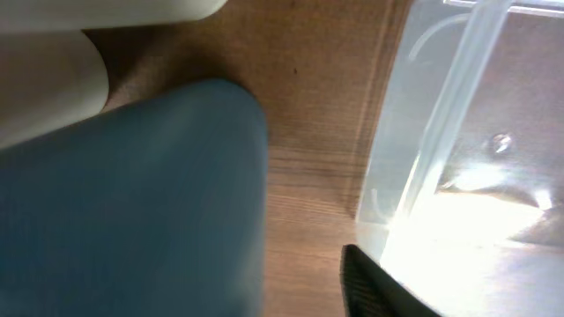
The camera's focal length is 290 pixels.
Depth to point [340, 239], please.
Roughly 23.1 cm.
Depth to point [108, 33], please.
Roughly 17.5 cm.
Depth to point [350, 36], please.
Roughly 17.0 cm.
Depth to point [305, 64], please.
Roughly 17.8 cm.
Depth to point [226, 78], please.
Roughly 18.4 cm.
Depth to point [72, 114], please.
Roughly 16.2 cm.
